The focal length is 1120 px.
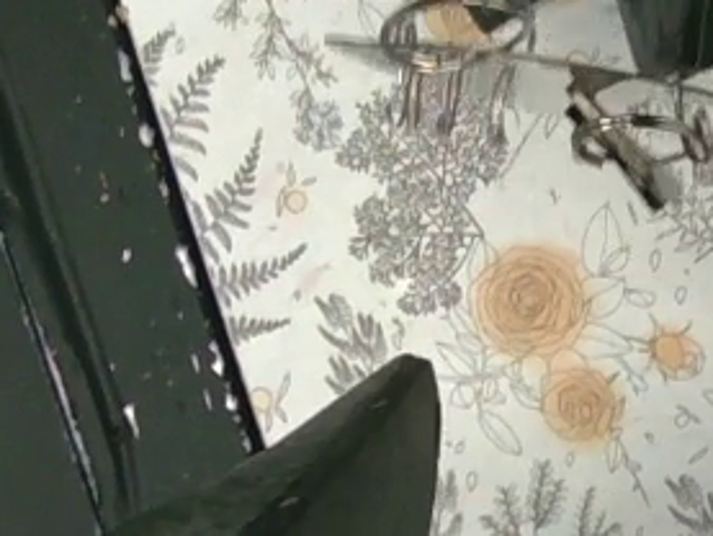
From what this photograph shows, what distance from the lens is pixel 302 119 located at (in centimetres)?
40.9

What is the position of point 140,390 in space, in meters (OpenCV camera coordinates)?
(-0.074, 0.044, 0.432)

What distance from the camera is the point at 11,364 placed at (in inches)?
17.31

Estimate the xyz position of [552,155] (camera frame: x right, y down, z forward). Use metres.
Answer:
(0.069, -0.040, 0.391)

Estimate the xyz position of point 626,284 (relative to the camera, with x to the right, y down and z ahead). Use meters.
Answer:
(0.097, 0.006, 0.390)

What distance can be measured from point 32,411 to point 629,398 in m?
0.22

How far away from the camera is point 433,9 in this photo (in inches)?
15.53

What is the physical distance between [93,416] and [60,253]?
6.0 centimetres

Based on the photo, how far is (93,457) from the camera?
0.44 metres

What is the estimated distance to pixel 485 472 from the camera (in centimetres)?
40.9

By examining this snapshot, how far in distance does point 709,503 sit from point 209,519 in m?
0.33

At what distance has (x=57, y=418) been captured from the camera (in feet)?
1.44

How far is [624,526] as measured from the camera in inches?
15.76

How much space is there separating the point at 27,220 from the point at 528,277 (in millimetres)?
180

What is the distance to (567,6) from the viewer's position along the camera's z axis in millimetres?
383

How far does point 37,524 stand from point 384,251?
16.2 cm

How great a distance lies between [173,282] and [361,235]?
0.228 ft

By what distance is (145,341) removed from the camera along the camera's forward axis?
1.409 ft
